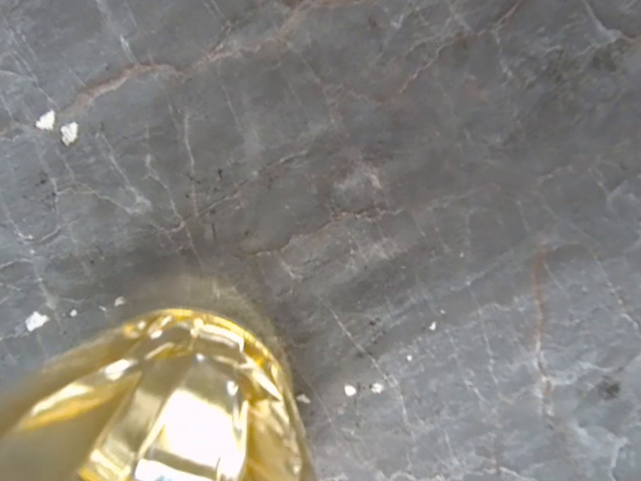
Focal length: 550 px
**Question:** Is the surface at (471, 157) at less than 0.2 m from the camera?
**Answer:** Yes.

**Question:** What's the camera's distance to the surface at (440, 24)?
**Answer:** I'd estimate 0.142 m.

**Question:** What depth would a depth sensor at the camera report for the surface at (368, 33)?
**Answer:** That's 0.145 m.

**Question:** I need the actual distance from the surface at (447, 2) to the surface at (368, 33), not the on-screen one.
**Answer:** Approximately 0.022 m.

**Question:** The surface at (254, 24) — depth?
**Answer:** Around 0.148 m.

